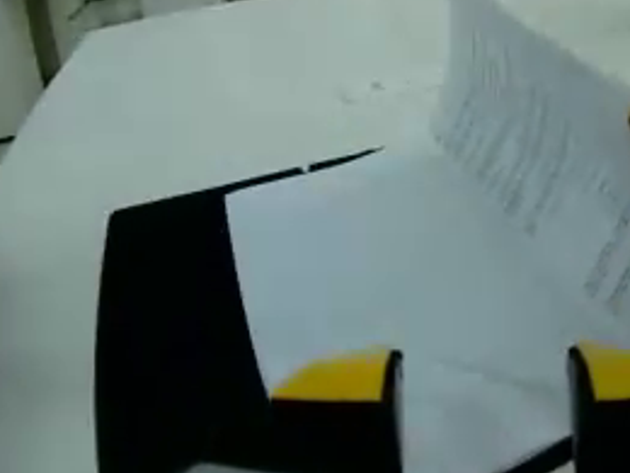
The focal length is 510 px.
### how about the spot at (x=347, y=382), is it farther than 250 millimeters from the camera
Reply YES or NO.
NO

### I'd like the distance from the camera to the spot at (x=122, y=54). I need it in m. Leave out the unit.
0.817

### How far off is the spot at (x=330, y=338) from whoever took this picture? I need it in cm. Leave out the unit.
29.9

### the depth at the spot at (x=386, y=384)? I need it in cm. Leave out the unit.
10.4

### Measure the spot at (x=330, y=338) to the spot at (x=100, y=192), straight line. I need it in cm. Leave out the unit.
29.3

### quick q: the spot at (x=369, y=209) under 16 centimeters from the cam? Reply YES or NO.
NO

